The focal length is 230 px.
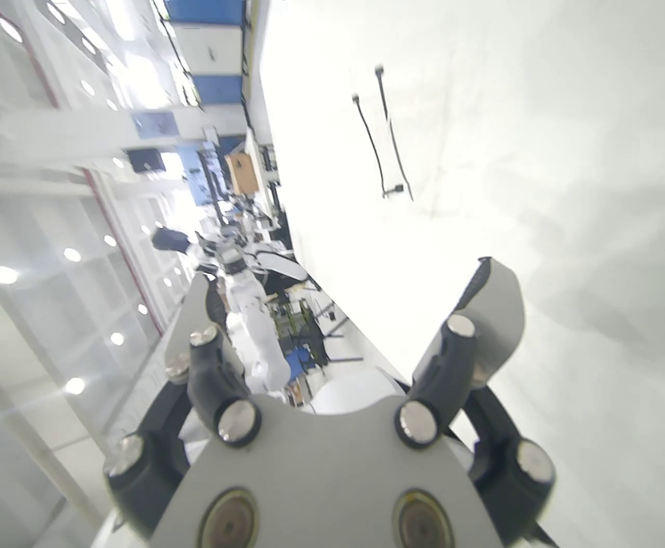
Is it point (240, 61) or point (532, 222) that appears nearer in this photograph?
point (532, 222)

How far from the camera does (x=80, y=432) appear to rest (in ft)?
8.63

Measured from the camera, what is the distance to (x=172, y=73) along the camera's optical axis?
398.6 centimetres

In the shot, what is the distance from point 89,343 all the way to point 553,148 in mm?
5016

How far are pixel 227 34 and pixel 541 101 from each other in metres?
4.06

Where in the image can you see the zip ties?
(395, 146)

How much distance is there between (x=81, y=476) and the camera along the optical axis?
8.511 feet

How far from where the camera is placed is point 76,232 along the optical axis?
346.7 centimetres

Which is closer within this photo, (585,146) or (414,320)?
(585,146)

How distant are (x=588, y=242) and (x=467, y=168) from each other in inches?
2.96

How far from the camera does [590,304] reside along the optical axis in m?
0.11

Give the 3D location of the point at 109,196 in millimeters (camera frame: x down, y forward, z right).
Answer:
(-1026, 3940, -4100)

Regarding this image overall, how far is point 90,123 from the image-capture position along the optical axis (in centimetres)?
333.8

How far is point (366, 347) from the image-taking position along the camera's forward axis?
7.570 feet

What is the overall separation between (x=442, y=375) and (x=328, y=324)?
308.7cm

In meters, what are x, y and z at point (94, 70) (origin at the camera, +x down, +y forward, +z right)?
(-2.840, 3.491, -3.905)

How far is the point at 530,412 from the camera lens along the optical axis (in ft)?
0.48

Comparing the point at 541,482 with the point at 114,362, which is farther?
the point at 114,362
